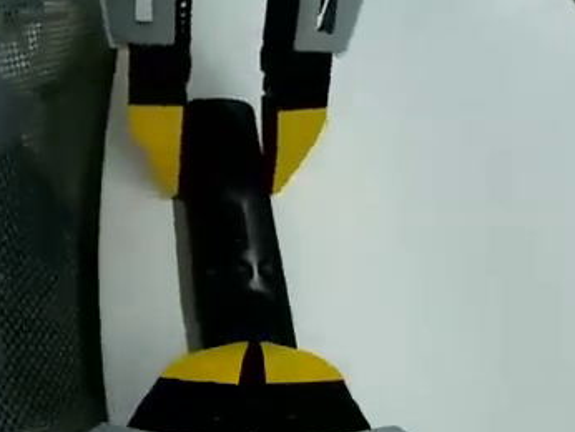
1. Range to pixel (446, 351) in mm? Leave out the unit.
172
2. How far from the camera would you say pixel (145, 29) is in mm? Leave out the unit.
103
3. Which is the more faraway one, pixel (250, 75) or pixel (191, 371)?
pixel (250, 75)
